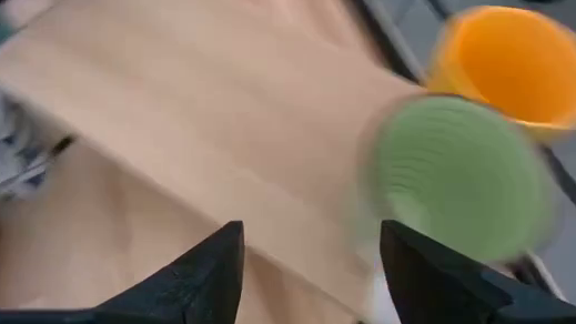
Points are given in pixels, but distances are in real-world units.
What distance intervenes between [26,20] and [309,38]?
0.429 meters

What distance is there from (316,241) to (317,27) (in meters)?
0.384

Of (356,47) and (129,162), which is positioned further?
(356,47)

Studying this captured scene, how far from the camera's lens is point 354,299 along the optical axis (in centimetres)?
24.2

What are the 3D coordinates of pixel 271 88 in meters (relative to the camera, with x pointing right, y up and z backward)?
(-0.014, 0.063, -0.311)

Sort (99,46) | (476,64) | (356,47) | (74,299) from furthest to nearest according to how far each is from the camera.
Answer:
(356,47)
(74,299)
(99,46)
(476,64)

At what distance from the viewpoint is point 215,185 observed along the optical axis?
0.268m

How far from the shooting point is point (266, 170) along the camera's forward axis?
10.95 inches

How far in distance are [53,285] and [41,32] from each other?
0.243m

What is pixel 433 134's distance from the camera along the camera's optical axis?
0.184 m

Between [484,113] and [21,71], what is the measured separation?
0.341 metres

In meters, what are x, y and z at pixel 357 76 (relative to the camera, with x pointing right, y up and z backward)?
(0.062, 0.077, -0.326)

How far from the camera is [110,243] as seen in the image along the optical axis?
37.9 cm

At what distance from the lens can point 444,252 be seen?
0.271ft

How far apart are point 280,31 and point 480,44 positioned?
6.92 inches

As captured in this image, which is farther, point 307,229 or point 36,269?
point 36,269

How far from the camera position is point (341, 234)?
0.262 m

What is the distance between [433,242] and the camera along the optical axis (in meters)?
0.090

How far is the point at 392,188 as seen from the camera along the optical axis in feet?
0.578

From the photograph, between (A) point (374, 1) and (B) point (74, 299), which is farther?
(A) point (374, 1)

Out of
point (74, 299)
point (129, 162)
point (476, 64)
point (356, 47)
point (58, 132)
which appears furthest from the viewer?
point (356, 47)

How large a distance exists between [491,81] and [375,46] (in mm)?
315

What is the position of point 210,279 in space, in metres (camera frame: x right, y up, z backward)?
(-0.015, -0.023, -0.071)
